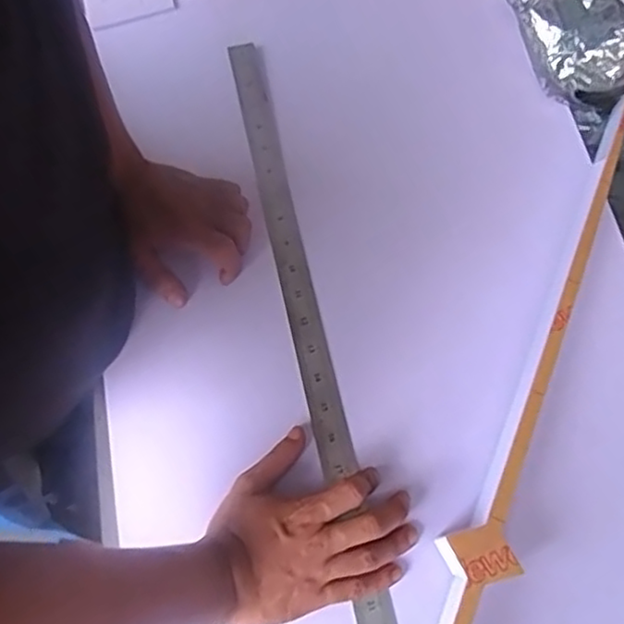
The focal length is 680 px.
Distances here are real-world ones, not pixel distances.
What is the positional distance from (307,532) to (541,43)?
1.629 feet

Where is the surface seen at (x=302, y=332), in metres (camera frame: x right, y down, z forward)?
(-0.009, 0.016, 0.589)

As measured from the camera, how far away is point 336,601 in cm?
50.2

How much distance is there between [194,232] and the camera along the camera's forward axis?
57.5 centimetres

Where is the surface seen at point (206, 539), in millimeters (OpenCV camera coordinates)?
(-77, 163, 496)

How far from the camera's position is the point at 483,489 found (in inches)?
21.40

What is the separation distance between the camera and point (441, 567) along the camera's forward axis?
1.733 ft

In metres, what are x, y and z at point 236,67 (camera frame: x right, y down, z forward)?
(-0.078, -0.249, 0.674)

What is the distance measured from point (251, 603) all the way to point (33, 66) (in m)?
0.387

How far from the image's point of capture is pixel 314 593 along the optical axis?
498 millimetres

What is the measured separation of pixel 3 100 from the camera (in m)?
0.407

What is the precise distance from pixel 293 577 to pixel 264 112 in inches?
16.51

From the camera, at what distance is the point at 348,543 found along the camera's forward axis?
0.495 m

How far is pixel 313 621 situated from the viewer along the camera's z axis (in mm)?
517

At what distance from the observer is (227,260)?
578 mm
